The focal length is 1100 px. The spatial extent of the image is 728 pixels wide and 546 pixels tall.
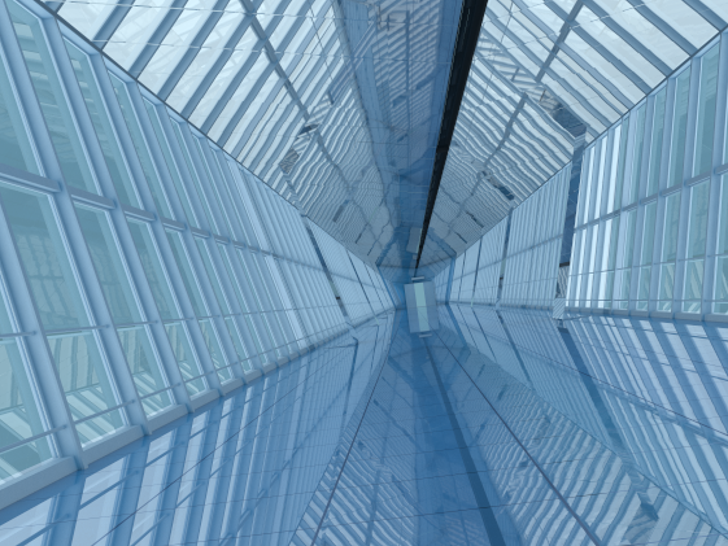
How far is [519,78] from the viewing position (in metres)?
16.1

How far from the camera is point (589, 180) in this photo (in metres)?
26.6

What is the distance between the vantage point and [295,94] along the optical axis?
16634mm

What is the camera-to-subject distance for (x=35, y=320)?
8.31 meters

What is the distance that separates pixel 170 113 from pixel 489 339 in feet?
23.0

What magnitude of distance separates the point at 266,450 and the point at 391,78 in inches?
308

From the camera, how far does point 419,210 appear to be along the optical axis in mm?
37802

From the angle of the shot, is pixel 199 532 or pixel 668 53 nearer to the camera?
pixel 199 532

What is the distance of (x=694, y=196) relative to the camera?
108 ft

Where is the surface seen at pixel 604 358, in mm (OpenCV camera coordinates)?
(2578, 849, 12626)

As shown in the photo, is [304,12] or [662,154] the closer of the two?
[304,12]

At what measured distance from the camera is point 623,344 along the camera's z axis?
48.1ft

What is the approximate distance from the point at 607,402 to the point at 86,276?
4755 mm

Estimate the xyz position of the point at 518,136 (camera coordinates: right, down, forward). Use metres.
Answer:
(3.34, -2.88, 23.96)

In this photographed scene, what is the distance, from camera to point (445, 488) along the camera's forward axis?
562cm

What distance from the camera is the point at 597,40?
1507 centimetres

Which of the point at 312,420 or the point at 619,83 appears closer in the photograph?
the point at 312,420

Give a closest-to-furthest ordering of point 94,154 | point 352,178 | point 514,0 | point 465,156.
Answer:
point 514,0 → point 94,154 → point 465,156 → point 352,178

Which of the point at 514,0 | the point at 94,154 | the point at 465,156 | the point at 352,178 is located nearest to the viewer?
the point at 514,0

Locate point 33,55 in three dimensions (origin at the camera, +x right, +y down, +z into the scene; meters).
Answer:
(-9.33, -5.95, 30.46)

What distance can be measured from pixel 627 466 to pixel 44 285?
849 inches

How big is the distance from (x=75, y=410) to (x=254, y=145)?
256 inches

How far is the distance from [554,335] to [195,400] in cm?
821
